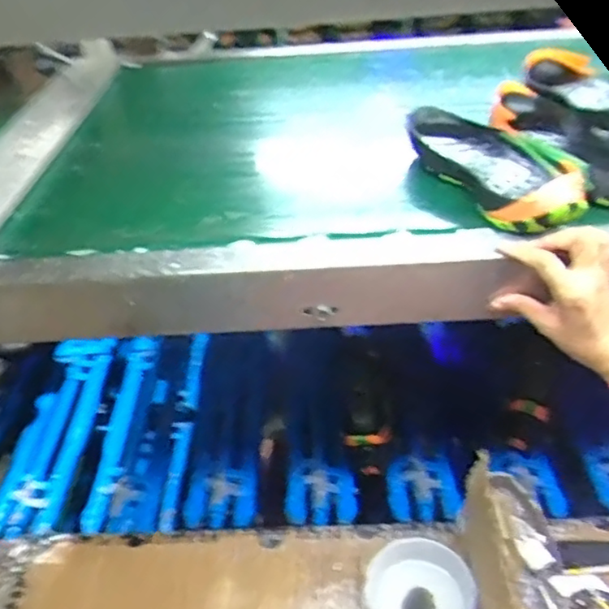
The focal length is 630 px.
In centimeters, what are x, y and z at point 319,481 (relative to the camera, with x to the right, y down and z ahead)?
(2.1, 24.3, 86.2)

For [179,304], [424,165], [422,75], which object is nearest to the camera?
[179,304]

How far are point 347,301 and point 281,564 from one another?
1.120ft

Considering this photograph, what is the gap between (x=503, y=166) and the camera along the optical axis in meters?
0.667

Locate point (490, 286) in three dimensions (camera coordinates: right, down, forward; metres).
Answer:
(0.173, -0.017, 0.584)

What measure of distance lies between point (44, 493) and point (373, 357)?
20.33 inches

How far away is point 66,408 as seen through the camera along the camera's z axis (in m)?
1.027

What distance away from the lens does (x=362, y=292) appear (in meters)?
0.599

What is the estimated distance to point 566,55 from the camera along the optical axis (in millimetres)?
772

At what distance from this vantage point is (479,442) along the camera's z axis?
3.190 feet

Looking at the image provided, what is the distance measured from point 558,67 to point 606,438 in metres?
0.504

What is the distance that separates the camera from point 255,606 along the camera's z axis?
701 millimetres

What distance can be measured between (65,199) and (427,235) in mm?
409

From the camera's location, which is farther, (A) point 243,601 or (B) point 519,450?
(B) point 519,450

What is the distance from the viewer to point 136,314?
621 millimetres

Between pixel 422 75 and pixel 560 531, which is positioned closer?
pixel 560 531

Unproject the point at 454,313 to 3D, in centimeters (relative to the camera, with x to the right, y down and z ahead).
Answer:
(14.6, 0.9, 61.2)

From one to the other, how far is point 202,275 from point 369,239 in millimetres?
165

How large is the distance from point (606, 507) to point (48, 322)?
2.406 feet

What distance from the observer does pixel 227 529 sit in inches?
31.31

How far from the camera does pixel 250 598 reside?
27.90 inches

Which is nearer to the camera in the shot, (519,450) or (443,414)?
(519,450)

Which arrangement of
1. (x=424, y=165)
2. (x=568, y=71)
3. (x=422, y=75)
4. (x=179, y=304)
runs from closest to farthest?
1. (x=179, y=304)
2. (x=424, y=165)
3. (x=568, y=71)
4. (x=422, y=75)
